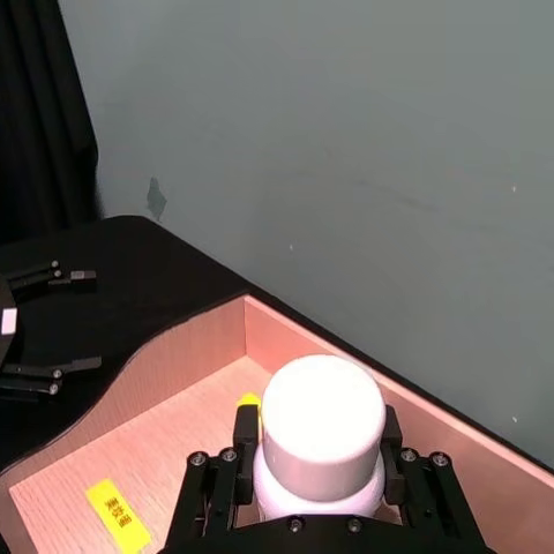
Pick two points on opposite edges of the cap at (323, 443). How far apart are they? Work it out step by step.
True size ≈ 4.1 cm
Edge pixels: (323, 354), (323, 501)
Size in pixels = 501 − 354 = 147 px
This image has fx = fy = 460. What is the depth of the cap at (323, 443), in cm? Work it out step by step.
Distance from the camera = focal length × true size ÷ size in pixels = 460 × 4.1 ÷ 147 = 12.8 cm
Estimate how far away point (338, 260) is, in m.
0.497
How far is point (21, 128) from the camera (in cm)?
82.2
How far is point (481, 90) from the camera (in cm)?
32.6
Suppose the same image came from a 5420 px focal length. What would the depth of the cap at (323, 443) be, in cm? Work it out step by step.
Distance from the camera = focal length × true size ÷ size in pixels = 5420 × 4.1 ÷ 147 = 151.2 cm
